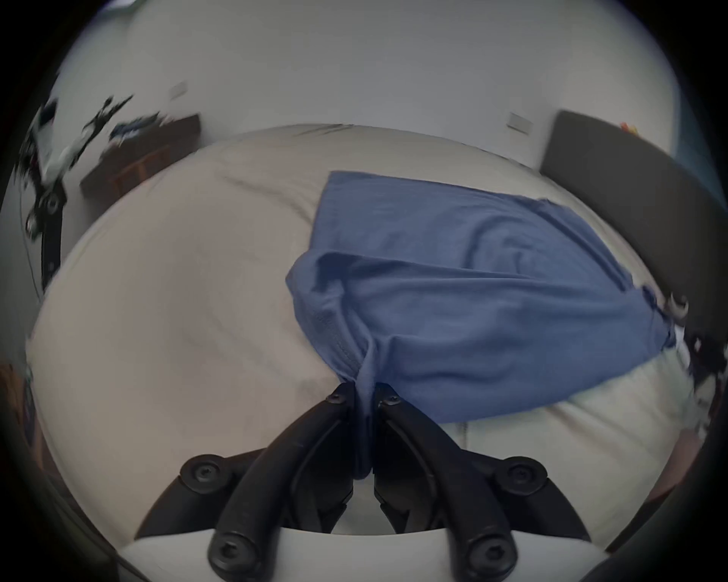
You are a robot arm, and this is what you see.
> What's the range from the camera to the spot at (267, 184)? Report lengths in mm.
approximately 303 millimetres
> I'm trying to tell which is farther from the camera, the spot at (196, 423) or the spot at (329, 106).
the spot at (329, 106)
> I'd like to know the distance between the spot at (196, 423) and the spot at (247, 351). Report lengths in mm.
approximately 60 millimetres
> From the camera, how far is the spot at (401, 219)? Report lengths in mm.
approximately 248 millimetres
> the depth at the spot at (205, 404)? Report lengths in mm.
approximately 99 millimetres
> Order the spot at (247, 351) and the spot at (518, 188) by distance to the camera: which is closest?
the spot at (247, 351)
